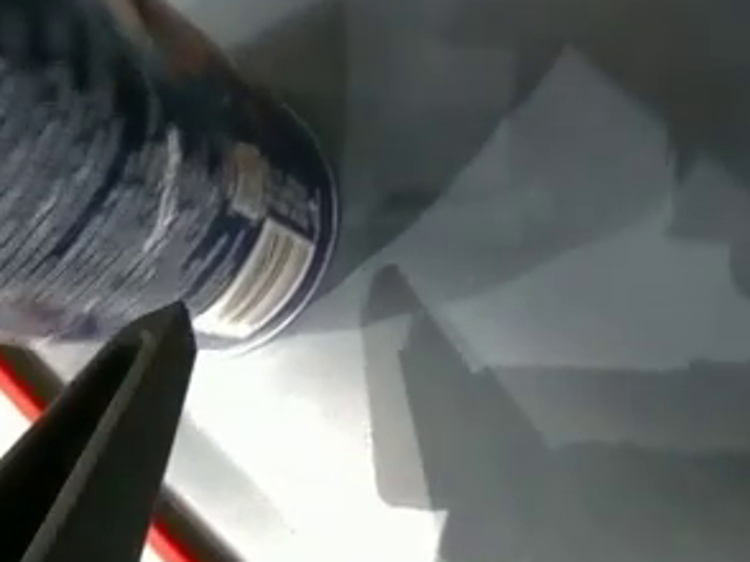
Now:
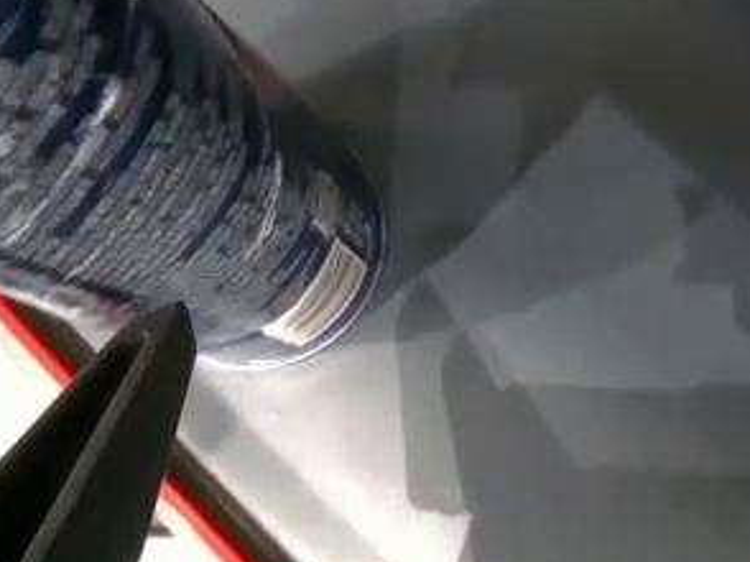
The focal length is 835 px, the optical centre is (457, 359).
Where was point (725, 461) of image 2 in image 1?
[716, 446]
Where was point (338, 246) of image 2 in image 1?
[271, 227]
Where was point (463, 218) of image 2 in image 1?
[425, 187]
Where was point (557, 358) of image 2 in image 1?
[532, 339]
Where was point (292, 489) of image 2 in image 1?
[249, 487]
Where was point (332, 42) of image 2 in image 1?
out of view
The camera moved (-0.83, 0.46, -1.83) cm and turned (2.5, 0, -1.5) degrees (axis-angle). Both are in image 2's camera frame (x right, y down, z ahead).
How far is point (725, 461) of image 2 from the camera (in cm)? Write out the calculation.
In image 1: (716, 446)
Lens distortion: small
With the camera's turn undone = (716, 446) rotated by (-2.5, 0, 1.5) degrees = (715, 490)
Parallax in y = 490 - 461 = 29 px
Pixels from centre = 490 - 359 = 131 px
Depth = (focal length * move down - pixels from centre * move ahead) / parallax = (835 * 0.46 - 131 * (-1.83)) / 29 = (384.1 - (-239.73)) / 29 = 623.83 / 29 = 21.5 cm
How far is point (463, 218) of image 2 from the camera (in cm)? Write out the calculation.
In image 1: (425, 187)
Lens distortion: small
With the camera's turn undone = (425, 187) rotated by (-2.5, 0, 1.5) degrees = (429, 224)
Parallax in x = 429 - 463 = -34 px
Pixels from centre = 429 - 457 = -28 px
Depth = (focal length * move right - pixels from centre * move ahead) / parallax = (835 * (-0.83) - (-28) * (-1.83)) / (-34) = (-693.05 - 51.24) / (-34) = -744.29 / (-34) = 21.9 cm
